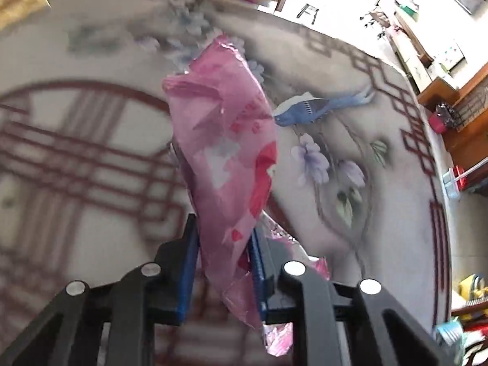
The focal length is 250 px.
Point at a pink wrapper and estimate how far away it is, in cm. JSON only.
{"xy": [224, 128], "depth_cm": 8.3}
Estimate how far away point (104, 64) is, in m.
0.231
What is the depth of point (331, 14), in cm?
218.2
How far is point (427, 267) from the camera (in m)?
0.203
